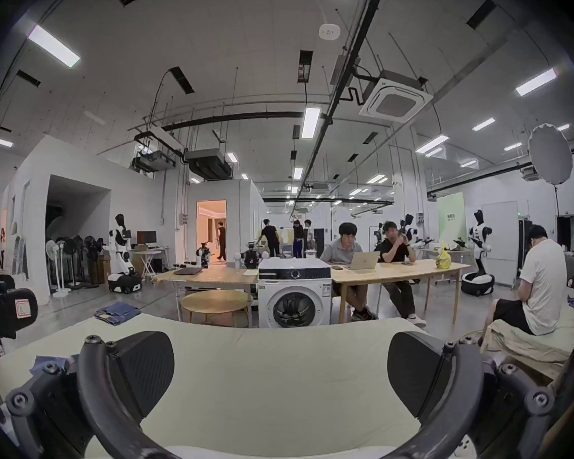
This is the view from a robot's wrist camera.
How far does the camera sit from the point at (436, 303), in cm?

It's roughly 229.6 cm from the lens.

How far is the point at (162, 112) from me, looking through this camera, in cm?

452.0 cm.

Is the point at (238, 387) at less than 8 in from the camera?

no

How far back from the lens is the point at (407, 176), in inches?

224.3 in.

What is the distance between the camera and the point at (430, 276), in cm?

It's about 145.4 cm away.

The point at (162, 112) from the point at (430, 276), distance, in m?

Estimated: 7.409 m.

